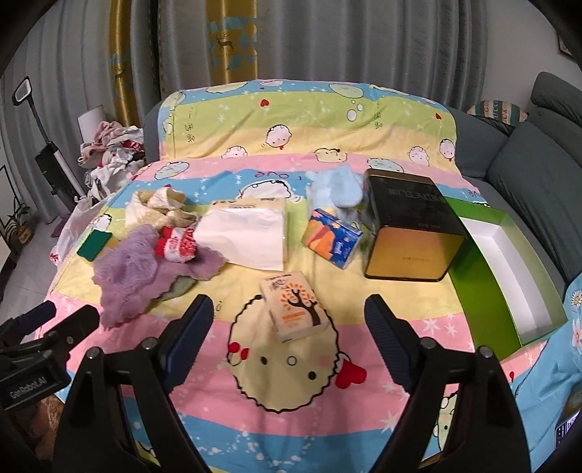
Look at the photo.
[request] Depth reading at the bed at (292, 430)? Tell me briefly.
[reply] Maybe 146 mm.
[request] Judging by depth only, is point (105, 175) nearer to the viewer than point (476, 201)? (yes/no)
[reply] No.
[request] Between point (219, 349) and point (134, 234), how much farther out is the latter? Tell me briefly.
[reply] 47 mm more distance.
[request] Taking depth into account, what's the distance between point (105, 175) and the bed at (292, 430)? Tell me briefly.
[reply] About 805 mm.
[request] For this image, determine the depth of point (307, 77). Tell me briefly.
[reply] Roughly 839 mm.
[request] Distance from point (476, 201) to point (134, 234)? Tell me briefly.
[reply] 749 mm or so.
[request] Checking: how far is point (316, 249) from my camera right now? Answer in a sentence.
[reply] I'd say 300 mm.
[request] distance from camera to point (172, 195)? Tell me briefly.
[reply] Roughly 306 mm.
